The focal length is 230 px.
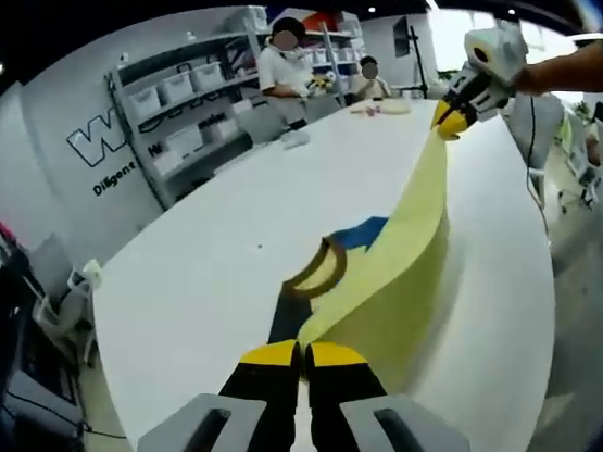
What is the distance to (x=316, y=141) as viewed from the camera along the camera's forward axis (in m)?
1.01

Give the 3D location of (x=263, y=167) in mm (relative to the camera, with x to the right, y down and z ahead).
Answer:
(-152, -233, 898)

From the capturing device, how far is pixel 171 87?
5.001ft

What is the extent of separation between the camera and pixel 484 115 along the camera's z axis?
203 millimetres

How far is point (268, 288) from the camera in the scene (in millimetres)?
389

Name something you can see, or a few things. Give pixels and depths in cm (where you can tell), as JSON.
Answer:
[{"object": "yellow garment", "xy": [404, 270]}, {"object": "white bench", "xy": [214, 248], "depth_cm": 53.2}]

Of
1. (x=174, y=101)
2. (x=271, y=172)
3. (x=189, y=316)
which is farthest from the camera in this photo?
(x=174, y=101)

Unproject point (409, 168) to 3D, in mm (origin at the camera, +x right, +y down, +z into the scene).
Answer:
(312, -169, 609)

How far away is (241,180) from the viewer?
0.84 meters

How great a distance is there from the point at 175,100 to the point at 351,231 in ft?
6.66

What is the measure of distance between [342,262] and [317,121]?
128.3 centimetres

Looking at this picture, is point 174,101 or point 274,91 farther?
point 174,101

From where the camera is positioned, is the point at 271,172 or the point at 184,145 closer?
the point at 271,172

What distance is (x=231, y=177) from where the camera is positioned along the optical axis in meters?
0.92

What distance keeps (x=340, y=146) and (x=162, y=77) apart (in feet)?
7.77

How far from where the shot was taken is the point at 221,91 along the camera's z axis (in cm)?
242.8

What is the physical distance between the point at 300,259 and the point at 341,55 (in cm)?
403.1

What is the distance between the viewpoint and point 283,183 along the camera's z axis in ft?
2.38
